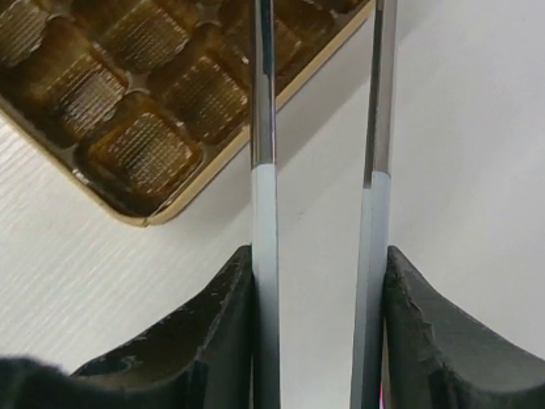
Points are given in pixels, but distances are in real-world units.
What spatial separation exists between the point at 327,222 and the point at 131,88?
120 mm

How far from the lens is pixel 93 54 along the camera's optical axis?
0.274 m

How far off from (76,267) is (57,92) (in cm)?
8.5

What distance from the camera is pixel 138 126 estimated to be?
0.924 feet

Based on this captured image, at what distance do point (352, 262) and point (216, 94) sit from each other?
0.114 meters

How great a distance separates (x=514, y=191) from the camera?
0.320 metres

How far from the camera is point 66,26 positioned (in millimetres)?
269

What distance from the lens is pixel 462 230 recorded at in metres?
0.315

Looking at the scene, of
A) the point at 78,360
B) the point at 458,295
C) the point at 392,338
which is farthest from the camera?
the point at 458,295

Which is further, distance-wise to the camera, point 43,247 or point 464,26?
point 464,26

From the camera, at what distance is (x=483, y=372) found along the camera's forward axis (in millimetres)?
67

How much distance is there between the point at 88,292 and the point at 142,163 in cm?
7.0

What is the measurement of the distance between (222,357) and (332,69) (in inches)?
9.60

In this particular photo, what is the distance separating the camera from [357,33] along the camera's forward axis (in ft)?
1.026

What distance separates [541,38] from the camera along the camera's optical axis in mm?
325

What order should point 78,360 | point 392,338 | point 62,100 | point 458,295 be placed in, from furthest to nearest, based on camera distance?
point 458,295
point 78,360
point 62,100
point 392,338

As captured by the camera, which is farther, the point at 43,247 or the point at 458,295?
the point at 458,295

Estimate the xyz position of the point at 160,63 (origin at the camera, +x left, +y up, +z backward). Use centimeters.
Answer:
(5.3, 6.9, -28.1)

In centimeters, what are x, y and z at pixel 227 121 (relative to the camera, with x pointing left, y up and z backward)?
(2.1, 4.2, -28.8)

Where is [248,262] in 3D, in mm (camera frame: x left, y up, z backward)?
(5, -13, -128)

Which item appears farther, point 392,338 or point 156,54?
point 156,54

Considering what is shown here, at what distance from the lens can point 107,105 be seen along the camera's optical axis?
10.89 inches

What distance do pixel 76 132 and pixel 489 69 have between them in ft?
0.745
